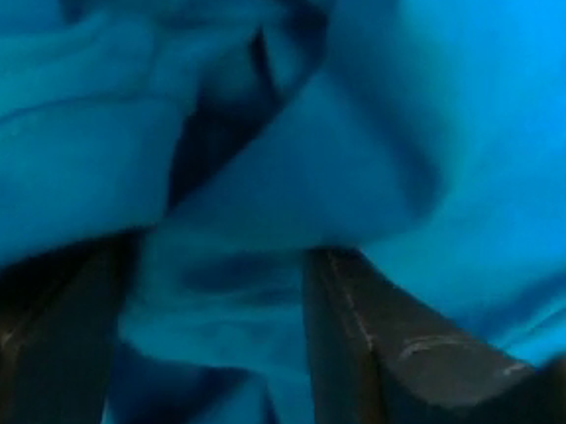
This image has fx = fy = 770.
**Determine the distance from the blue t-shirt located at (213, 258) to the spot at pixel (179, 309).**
14 mm

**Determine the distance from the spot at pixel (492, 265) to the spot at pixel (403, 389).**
78 mm

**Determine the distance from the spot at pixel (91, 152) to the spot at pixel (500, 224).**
72 mm

